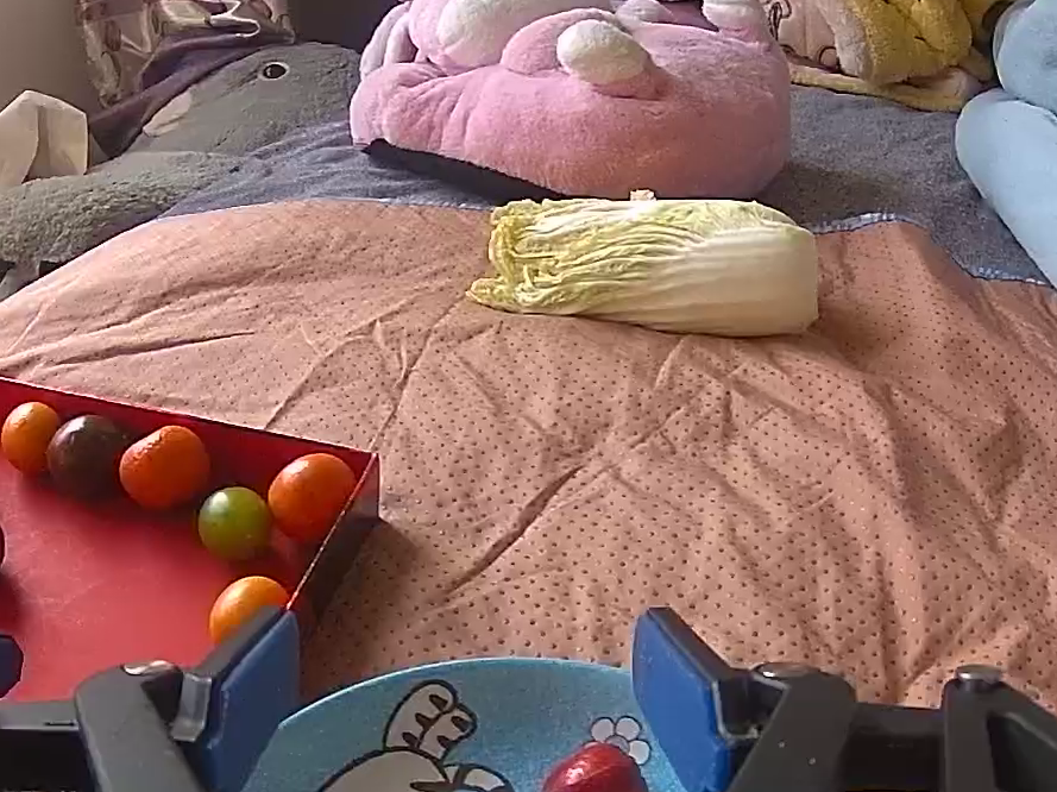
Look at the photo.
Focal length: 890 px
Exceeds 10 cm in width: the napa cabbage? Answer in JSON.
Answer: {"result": false}
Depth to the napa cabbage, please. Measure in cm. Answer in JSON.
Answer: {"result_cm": 49.1}
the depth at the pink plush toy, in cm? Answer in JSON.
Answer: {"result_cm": 60.0}
